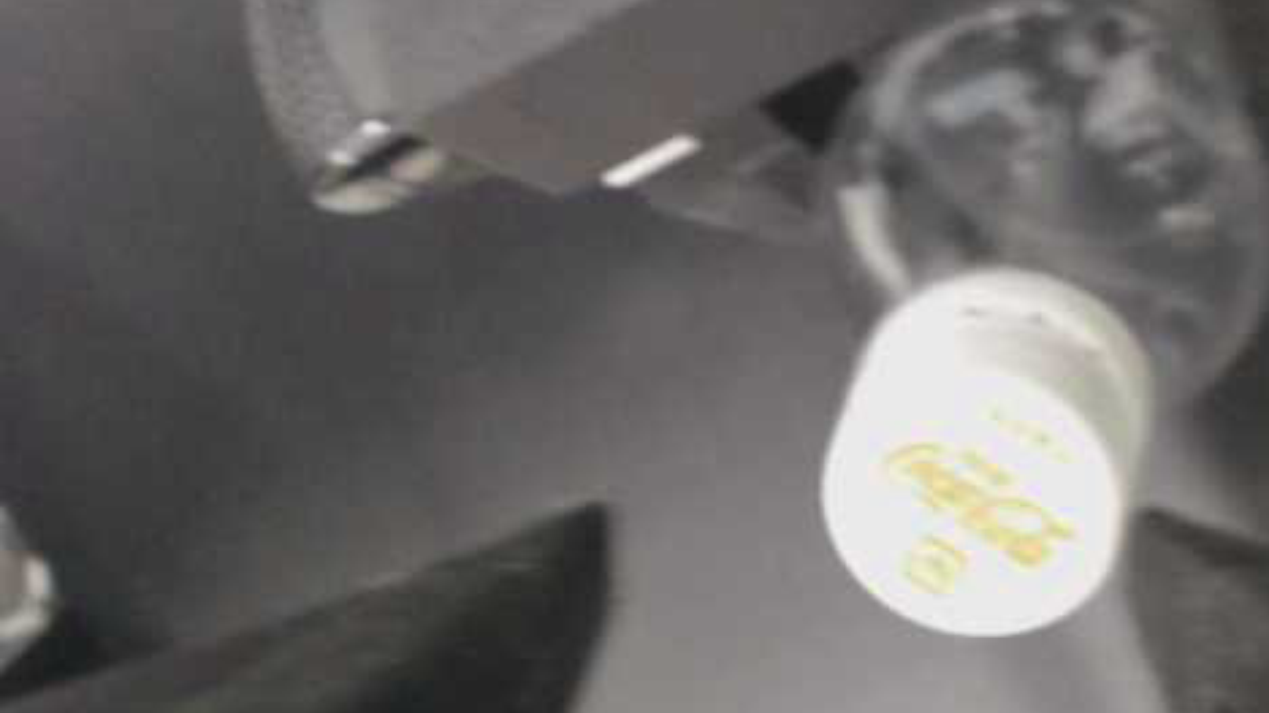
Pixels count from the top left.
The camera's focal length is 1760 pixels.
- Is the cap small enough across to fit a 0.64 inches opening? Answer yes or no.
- no
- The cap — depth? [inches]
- about 6.6 inches
